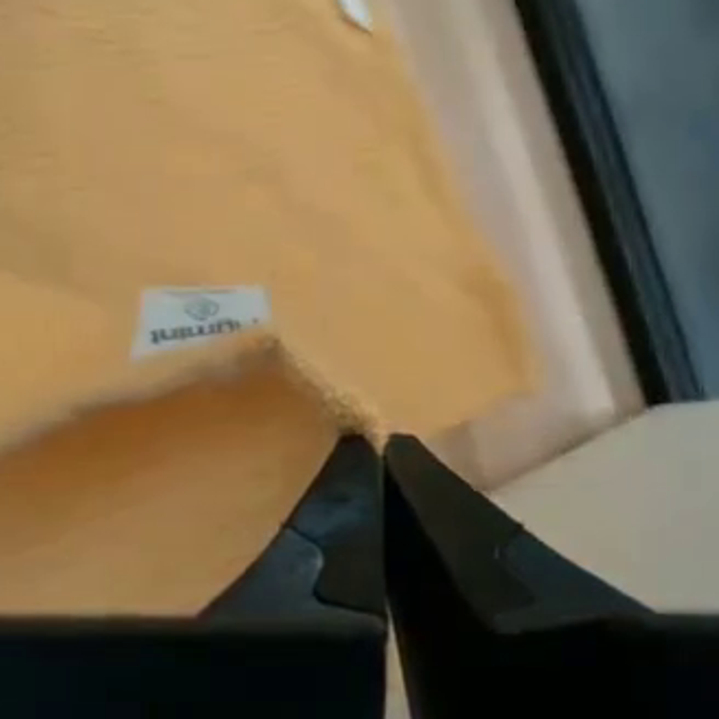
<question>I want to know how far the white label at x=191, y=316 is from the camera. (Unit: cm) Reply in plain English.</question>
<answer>The distance between the lens and the white label at x=191, y=316 is 30.2 cm.</answer>
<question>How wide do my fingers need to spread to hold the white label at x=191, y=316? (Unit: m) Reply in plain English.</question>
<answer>Side to side, the width of the white label at x=191, y=316 is about 0.025 m.</answer>
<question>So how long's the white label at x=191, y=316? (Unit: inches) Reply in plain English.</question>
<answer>The longest measurement of the white label at x=191, y=316 is around 2.4 in.</answer>
